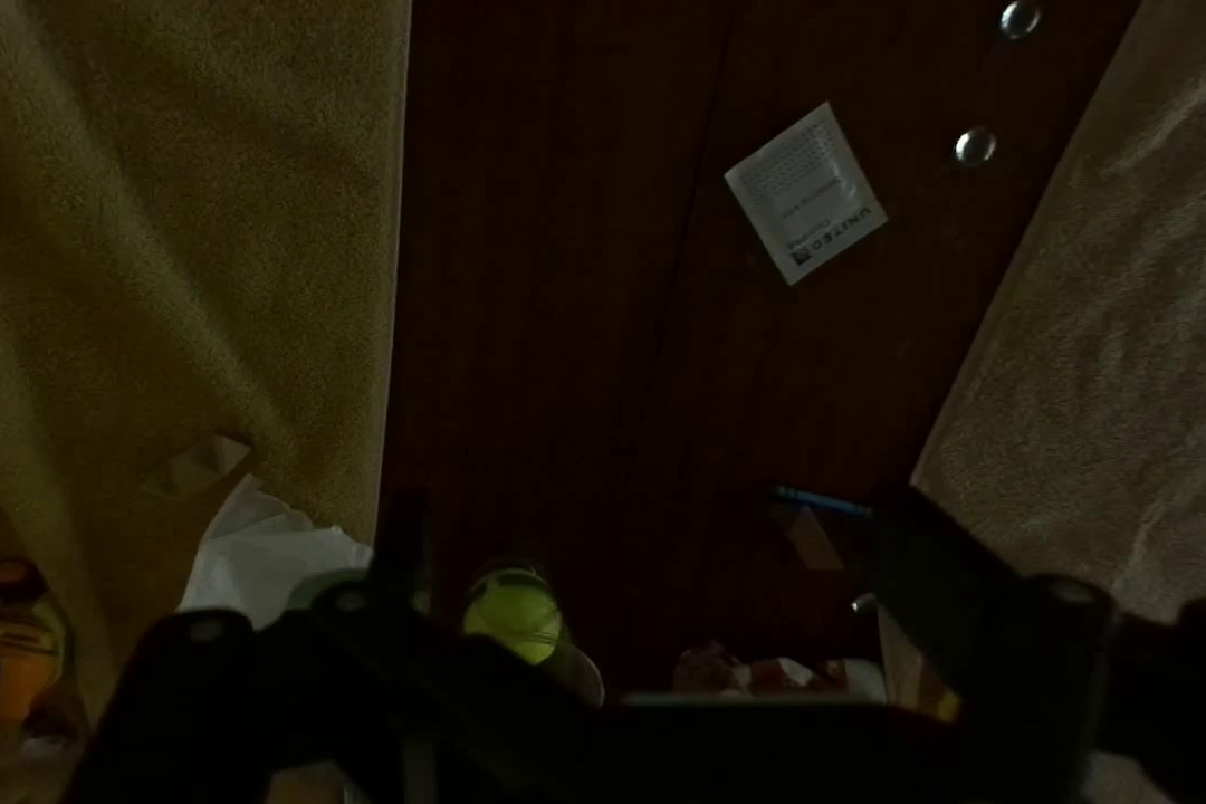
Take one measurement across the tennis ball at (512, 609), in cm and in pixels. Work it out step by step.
Physical size ≈ 5.7 cm
Edges: (477, 593), (561, 632)
Size in the image = √((561 - 477)² + (632 - 593)²) = 93 px
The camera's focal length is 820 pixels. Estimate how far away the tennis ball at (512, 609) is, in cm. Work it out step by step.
Distance from the camera = focal length · physical size / size in the image = 820 · 5.7 / 93 = 50.3 cm
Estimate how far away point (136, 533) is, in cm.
51.0
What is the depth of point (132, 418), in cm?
47.8
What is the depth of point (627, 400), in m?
0.51
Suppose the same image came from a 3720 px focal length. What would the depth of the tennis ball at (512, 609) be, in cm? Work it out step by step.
Distance from the camera = focal length · physical size / size in the image = 3720 · 5.7 / 93 = 228.0 cm
